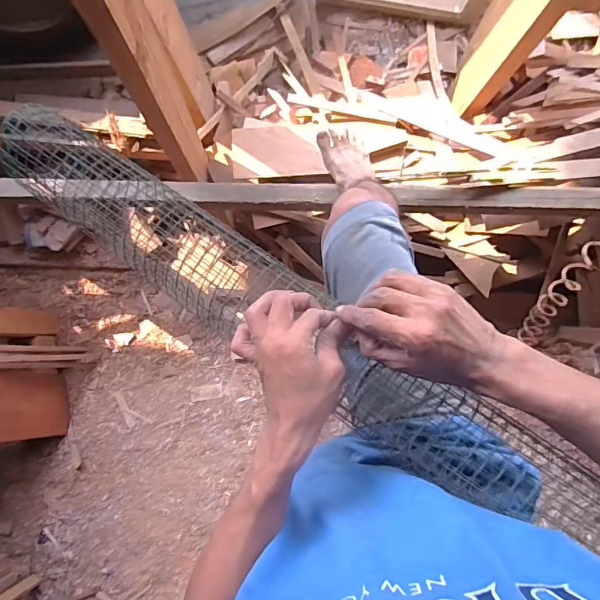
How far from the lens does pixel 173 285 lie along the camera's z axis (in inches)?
59.25

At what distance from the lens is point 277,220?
1220mm

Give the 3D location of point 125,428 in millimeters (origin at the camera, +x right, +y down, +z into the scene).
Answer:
(-593, 437, 1436)

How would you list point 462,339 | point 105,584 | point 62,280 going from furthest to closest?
1. point 62,280
2. point 105,584
3. point 462,339

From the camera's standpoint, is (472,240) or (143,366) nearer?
(472,240)

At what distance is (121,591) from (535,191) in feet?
5.19

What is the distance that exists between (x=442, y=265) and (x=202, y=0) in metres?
1.29

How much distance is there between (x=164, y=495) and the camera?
1.35m

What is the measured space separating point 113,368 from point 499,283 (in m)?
1.25

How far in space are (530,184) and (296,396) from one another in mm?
839

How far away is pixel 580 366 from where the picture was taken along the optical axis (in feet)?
4.48

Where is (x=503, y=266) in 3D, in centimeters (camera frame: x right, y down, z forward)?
(54.5, -7.8, 128.0)

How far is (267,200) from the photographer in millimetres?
1032

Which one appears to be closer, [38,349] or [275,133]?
[275,133]

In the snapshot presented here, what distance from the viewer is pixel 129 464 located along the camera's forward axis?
4.579ft

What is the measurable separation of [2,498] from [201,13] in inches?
72.85

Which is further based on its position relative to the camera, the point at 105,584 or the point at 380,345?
the point at 105,584

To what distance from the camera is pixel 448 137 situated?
1176mm

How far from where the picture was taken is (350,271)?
550 millimetres

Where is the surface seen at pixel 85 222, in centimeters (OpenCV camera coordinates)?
(-69.4, -24.0, 145.2)

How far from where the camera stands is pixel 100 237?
1.49 m

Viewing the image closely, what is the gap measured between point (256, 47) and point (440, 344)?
4.894ft

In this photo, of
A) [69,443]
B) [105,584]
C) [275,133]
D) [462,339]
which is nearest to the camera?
[462,339]
